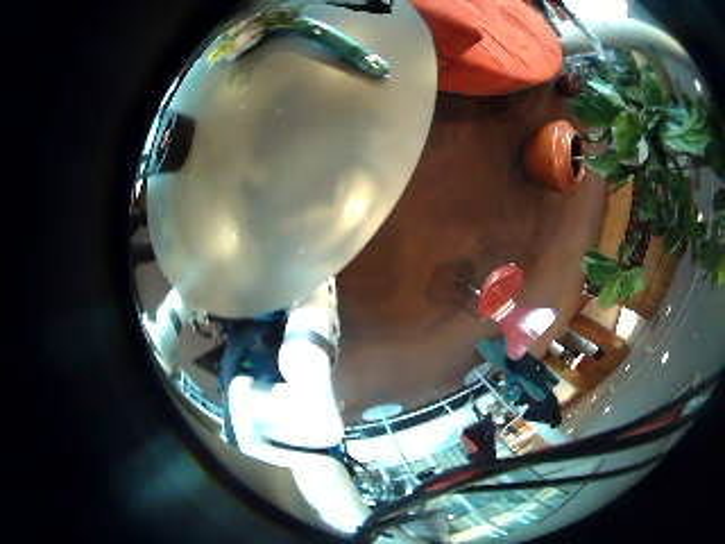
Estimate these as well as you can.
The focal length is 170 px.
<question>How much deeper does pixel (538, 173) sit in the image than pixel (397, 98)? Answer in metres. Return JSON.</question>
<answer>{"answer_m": 1.05}</answer>
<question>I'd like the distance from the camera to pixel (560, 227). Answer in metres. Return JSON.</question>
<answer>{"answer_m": 2.25}</answer>
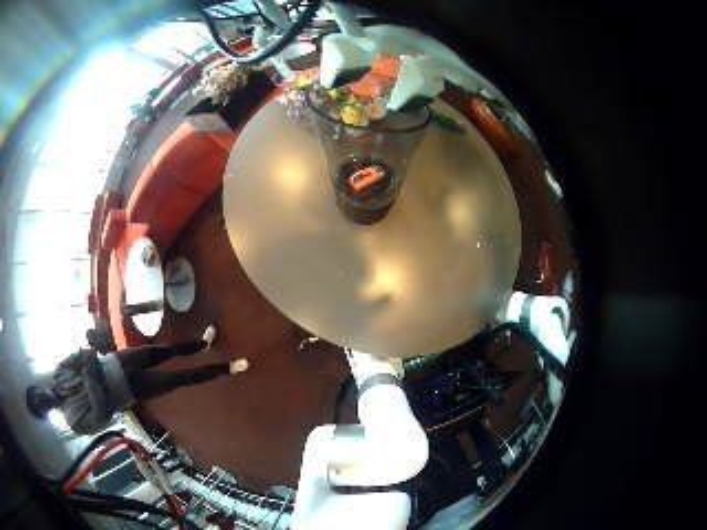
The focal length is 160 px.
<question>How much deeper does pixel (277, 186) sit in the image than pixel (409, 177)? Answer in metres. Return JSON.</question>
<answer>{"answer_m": 0.11}</answer>
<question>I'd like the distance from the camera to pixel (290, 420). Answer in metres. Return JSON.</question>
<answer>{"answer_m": 1.33}</answer>
